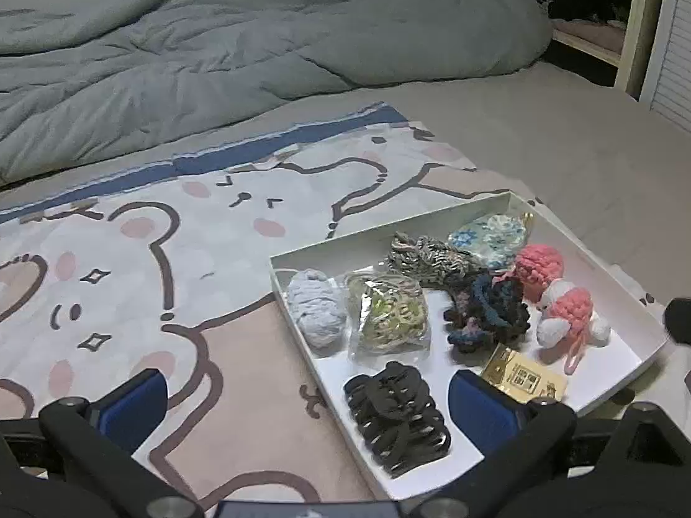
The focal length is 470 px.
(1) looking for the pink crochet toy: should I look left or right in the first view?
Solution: right
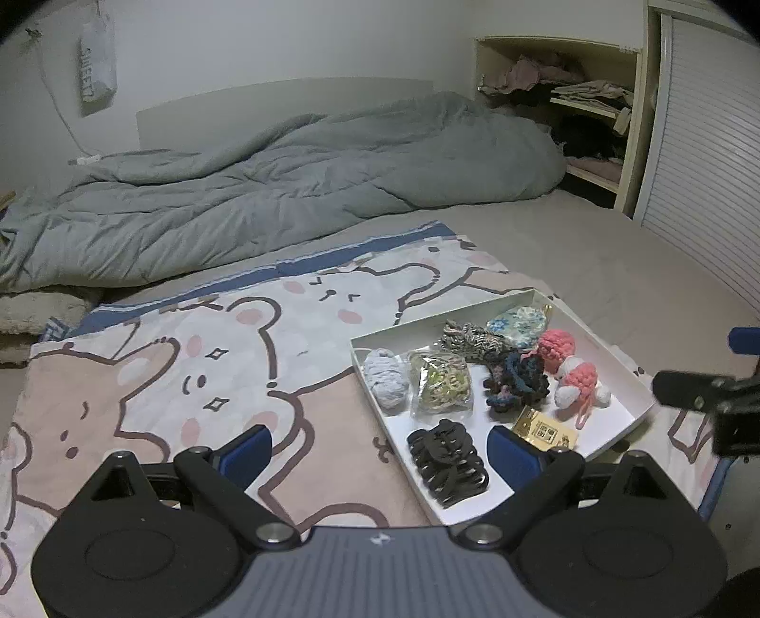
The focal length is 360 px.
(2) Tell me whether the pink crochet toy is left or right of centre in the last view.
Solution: right
